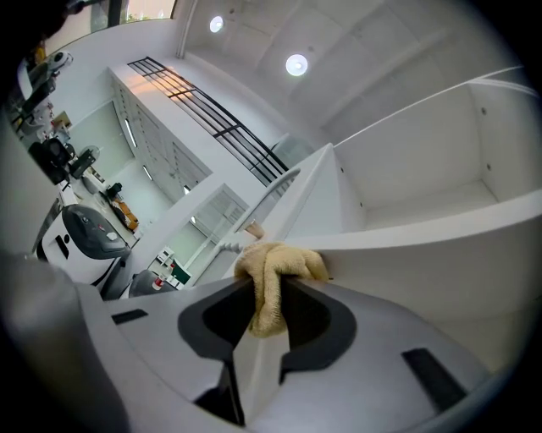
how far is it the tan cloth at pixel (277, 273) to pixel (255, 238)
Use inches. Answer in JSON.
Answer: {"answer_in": 3.1}
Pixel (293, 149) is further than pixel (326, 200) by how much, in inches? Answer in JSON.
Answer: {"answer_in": 117.5}
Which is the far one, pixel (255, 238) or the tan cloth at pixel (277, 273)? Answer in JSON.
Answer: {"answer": "pixel (255, 238)"}
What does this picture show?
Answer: A gripper holds a tan cloth beside an empty white shelf unit, with a bright room containing desks, chairs and a railed upper level in the background.
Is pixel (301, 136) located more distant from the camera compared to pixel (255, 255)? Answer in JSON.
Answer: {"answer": true}
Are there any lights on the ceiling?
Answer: Yes, there are round lights on the ceiling.
